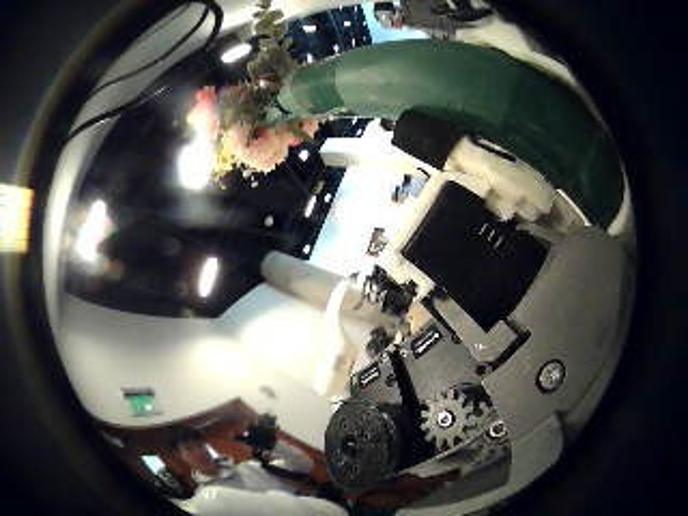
<question>Depth to the spot at 360,196, please.</question>
<answer>4.51 m.</answer>
<question>I need to know which of the spot at 224,327 and the spot at 362,179 is farther from the camera.</question>
<answer>The spot at 362,179.</answer>
<question>Estimate the distance from the camera to the spot at 248,295.</question>
<answer>2.76 m.</answer>
<question>how far away is the spot at 271,233 from the camera in this shot</question>
<answer>3.23 m.</answer>
<question>How distant is the spot at 323,282 from the spot at 271,233?</question>
<answer>1.57 m.</answer>
<question>Let me know the depth of the spot at 323,282.</question>
<answer>2.68 m.</answer>
<question>In this picture, how far from the camera is the spot at 379,211?</question>
<answer>4.22 m.</answer>
